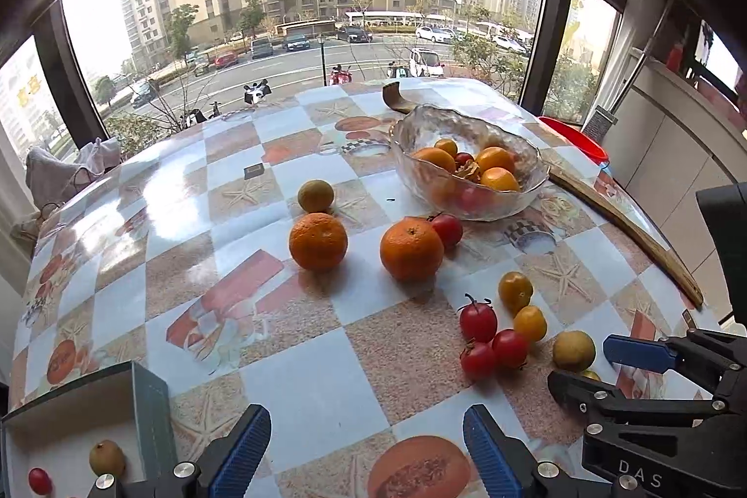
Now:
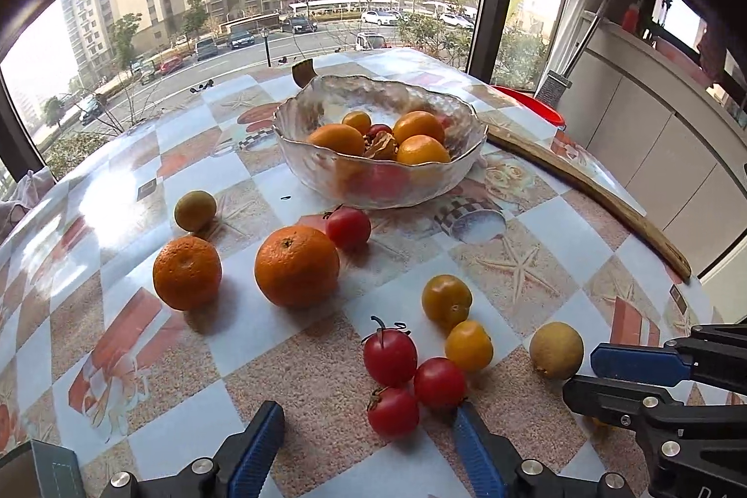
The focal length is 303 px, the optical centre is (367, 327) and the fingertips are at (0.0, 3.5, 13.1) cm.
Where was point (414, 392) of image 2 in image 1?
[492, 351]
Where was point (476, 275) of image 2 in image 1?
[533, 278]
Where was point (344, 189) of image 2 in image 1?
[446, 200]
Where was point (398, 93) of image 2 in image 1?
[479, 129]
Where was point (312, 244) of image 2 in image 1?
[431, 235]
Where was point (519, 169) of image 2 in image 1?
[568, 202]
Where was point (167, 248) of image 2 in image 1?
[307, 218]
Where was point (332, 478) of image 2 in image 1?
[428, 408]
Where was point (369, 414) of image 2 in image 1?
[462, 360]
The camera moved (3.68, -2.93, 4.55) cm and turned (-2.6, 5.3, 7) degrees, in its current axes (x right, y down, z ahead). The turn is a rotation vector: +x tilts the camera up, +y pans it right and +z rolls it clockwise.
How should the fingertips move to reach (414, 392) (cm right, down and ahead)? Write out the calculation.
In image 1: (492, 351)
Lens distortion: small
Without the rotation = (492, 351) rotated by (2.6, -5.3, -7) degrees = (461, 323)
Parallax in y = 323 − 392 = -69 px
Pixels from centre = 323 − 327 = -4 px
Depth = (focal length × move down − pixels from centre × move ahead) ÷ parallax = (303 × (-2.93) − (-4) × 4.55) ÷ (-69) = (-887.79 − (-18.2)) ÷ (-69) = -869.59 ÷ (-69) = 12.6 cm
Right of the camera = (x − centre x) × depth ÷ focal length = (414 − 367) × 12.6 ÷ 303 = 2.0 cm
Down from the camera = (y − centre y) × depth ÷ focal length = (392 − 327) × 12.6 ÷ 303 = 2.7 cm
Offset = (right, down, depth) − fingertips = (2.0, 2.7, 12.6) − (0.0, 3.5, 13.1) = (2.0, -0.8, -0.5) cm
If I closed now, would that point be between the fingertips? maybe
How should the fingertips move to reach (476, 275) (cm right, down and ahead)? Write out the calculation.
In image 1: (533, 278)
Lens distortion: too large to triangulate
Estimated depth ≈ 15.4 cm
Right of the camera ≈ 5.9 cm
Down from the camera ≈ -2.8 cm
Offset = (right, down, depth) − fingertips = (5.9, -2.8, 15.4) − (0.0, 3.5, 13.1) = (5.9, -6.3, 2.3) cm
If I closed now, would that point be between the fingertips? no
